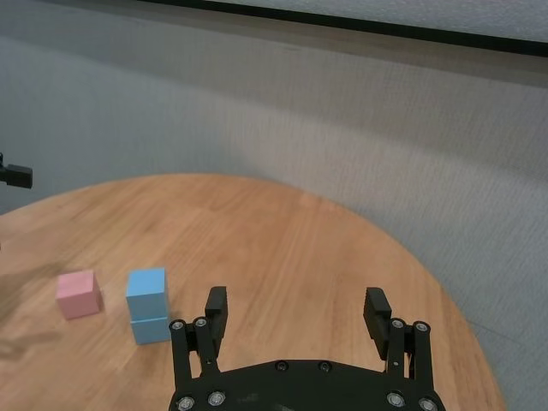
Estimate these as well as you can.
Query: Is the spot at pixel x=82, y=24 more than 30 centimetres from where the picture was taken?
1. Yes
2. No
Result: 1
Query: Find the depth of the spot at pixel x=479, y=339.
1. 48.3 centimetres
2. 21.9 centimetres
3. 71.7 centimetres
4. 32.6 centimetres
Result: 1
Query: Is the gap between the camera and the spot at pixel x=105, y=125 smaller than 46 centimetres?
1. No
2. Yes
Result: 1
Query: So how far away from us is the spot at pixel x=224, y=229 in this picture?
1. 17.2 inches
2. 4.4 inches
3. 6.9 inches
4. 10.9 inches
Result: 1
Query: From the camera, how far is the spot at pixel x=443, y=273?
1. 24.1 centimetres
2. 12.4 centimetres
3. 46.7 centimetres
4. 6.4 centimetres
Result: 3
